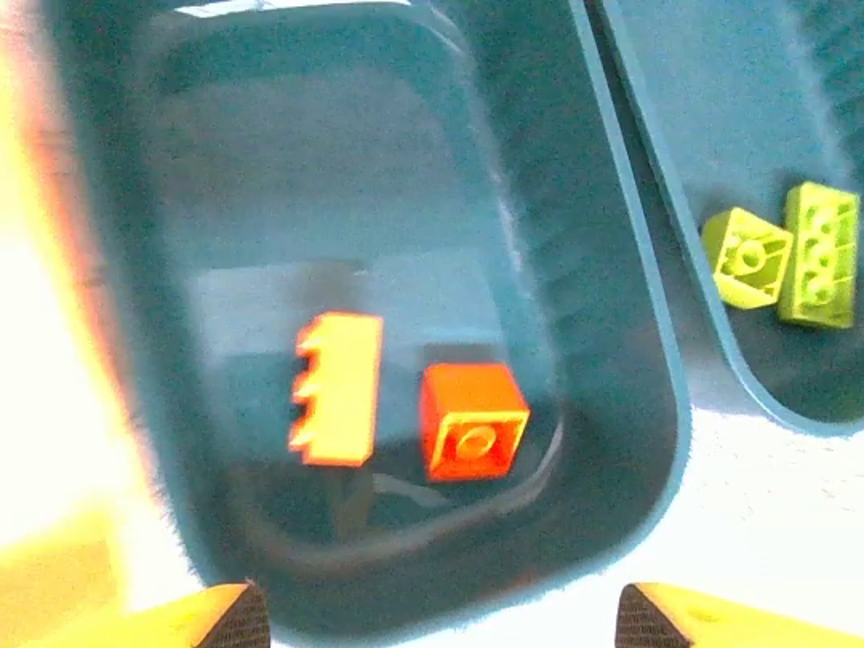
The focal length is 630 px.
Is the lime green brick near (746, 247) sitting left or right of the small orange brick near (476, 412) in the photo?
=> right
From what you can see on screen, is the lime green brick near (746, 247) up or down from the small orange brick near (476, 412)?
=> up
